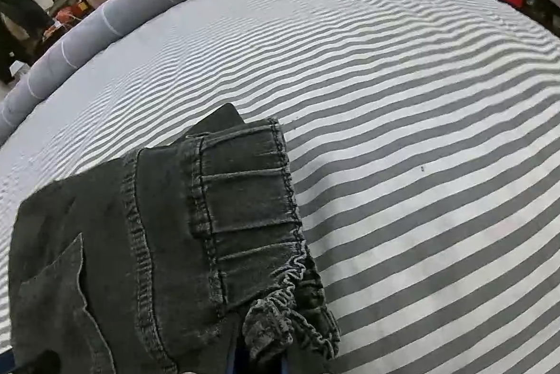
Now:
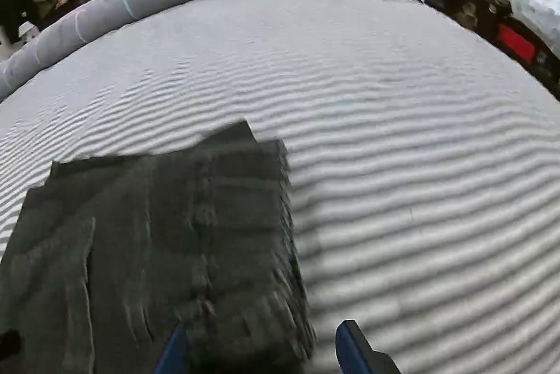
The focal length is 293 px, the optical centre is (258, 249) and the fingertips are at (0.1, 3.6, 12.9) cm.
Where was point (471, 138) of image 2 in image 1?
[472, 81]
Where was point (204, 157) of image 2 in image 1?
[188, 147]
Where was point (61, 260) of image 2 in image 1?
[64, 283]
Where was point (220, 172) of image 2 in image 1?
[208, 160]
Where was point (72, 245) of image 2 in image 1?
[68, 268]
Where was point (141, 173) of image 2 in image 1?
[124, 176]
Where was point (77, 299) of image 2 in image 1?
[86, 323]
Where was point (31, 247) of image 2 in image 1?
[35, 272]
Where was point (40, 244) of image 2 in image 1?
[42, 268]
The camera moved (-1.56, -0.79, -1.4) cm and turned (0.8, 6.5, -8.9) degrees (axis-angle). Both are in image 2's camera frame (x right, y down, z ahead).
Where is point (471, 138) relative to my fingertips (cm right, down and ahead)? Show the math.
Match in image 1: (472, 81)
Lens distortion: too large to triangulate
Estimated depth ≈ 19.0 cm
Right of the camera ≈ 18.4 cm
Down from the camera ≈ -9.6 cm
From the fingertips = (right, down, depth) - fingertips = (18.4, -9.6, 19.0) - (0.1, 3.6, 12.9) = (18.3, -13.2, 6.1) cm
Would the fingertips close on that exact spot? no
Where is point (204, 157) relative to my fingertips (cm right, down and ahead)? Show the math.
Match in image 1: (188, 147)
Lens distortion: small
With the camera's turn undone = (188, 147) rotated by (-0.8, -6.5, 8.9) degrees = (169, 136)
Shift in x = 169 - 204 = -35 px
Pixels from centre = 169 - 258 = -89 px
Depth = (focal length × move right - pixels from centre × move ahead) / shift = (293 × (-1.56) - (-89) × (-1.4)) / (-35) = (-457.08 - 124.6) / (-35) = -581.68 / (-35) = 16.6 cm
Right of the camera ≈ -3.2 cm
Down from the camera ≈ -5.5 cm
From the fingertips = (right, down, depth) - fingertips = (-3.2, -5.5, 16.6) - (0.1, 3.6, 12.9) = (-3.3, -9.1, 3.7) cm
Would the fingertips close on that exact spot? no
